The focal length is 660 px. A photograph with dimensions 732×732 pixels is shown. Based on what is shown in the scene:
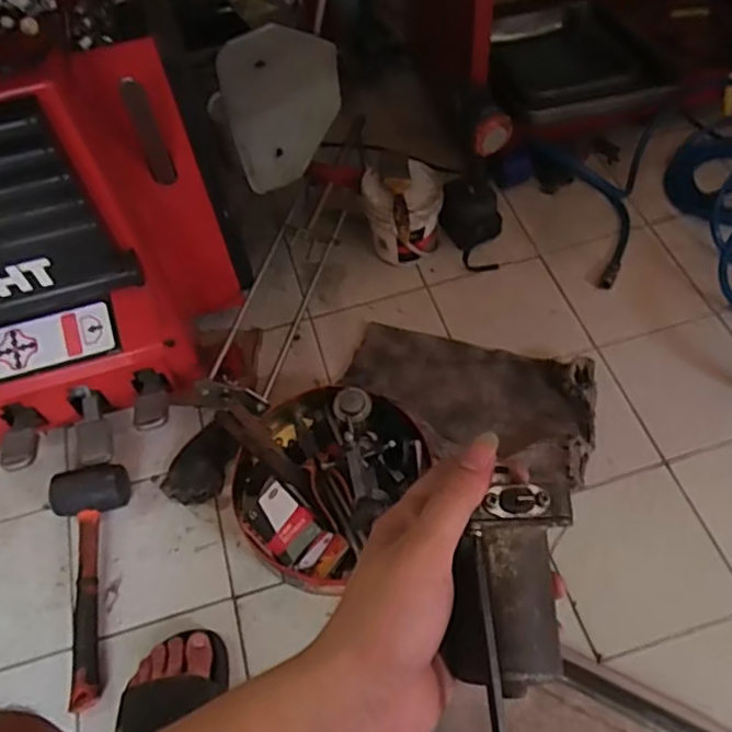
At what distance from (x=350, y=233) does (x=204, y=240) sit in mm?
293

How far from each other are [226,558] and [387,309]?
0.457 m

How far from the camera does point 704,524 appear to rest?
0.851 meters

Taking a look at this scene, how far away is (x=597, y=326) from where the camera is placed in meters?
1.013

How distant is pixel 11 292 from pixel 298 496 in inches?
15.77

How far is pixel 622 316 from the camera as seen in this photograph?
40.17 inches

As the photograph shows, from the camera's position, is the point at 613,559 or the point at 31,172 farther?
the point at 613,559

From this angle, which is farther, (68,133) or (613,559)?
(613,559)

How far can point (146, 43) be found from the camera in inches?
27.65

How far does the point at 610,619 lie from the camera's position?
804mm

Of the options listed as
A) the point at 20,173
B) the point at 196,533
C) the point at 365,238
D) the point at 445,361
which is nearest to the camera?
the point at 20,173

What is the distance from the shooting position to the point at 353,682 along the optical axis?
0.256 metres

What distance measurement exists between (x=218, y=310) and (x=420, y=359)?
12.51 inches

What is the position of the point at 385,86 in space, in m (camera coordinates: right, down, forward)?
(0.039, -0.577, 1.367)

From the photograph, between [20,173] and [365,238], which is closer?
[20,173]

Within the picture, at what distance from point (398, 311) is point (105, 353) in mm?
471

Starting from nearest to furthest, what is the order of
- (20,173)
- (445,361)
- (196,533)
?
(20,173), (196,533), (445,361)

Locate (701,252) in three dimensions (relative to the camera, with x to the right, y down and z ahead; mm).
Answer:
(564, -191, 1115)

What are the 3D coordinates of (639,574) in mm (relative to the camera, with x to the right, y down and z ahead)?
(343, 262, 833)

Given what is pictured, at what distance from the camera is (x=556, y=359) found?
0.986 metres

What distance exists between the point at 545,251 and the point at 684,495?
1.456 ft

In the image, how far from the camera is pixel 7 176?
2.031ft

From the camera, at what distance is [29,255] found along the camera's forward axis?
697 millimetres
